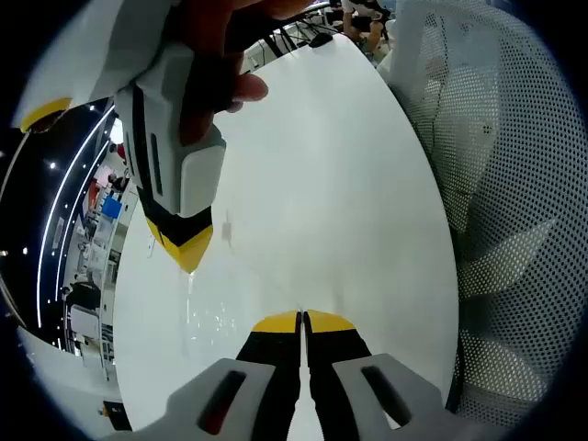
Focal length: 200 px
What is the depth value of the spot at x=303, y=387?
about 13.1 cm

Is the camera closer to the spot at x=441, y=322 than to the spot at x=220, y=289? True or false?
true

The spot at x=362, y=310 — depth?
about 14.2 cm

